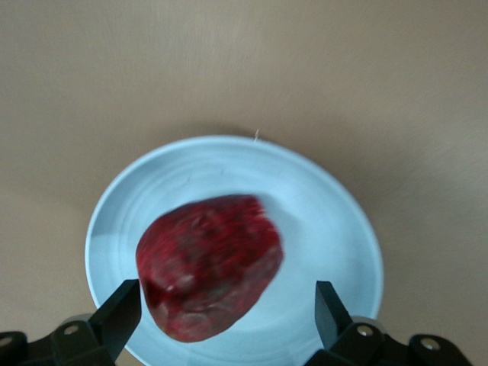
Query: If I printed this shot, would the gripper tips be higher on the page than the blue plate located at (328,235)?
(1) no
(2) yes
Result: 1
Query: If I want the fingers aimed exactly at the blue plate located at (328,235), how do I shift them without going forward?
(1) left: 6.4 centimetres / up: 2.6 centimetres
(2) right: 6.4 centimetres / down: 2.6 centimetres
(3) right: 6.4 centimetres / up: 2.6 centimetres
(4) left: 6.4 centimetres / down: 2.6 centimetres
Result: 3
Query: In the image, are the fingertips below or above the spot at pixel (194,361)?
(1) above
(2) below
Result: 1
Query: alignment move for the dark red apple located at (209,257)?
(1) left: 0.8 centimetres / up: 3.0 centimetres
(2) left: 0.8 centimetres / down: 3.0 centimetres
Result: 1
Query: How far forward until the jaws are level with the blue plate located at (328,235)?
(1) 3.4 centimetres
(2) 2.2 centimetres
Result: 1
